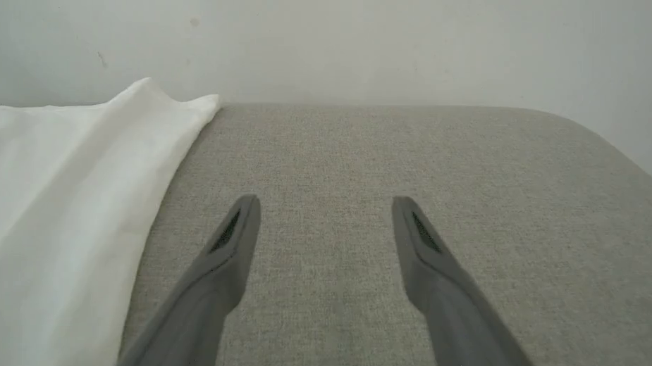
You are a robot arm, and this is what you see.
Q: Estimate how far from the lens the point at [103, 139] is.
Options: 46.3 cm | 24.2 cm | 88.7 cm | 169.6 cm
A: 24.2 cm
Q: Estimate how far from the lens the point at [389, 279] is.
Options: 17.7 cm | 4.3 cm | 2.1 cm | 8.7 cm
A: 17.7 cm
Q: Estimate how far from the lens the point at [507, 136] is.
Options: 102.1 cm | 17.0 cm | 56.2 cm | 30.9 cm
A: 30.9 cm
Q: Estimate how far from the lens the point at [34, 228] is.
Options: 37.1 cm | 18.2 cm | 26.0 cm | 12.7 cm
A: 18.2 cm
